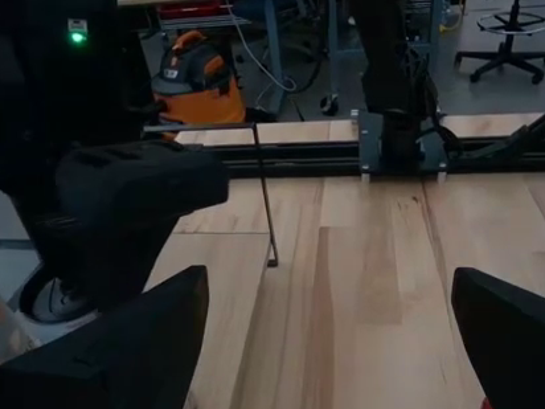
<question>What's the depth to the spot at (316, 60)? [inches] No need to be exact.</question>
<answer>132</answer>
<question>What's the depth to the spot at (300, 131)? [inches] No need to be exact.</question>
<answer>30</answer>
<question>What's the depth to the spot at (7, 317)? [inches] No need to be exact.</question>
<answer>10</answer>
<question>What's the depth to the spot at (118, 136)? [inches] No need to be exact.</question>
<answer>8</answer>
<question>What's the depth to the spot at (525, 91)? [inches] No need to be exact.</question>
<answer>99</answer>
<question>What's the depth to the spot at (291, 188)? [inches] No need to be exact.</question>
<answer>25</answer>
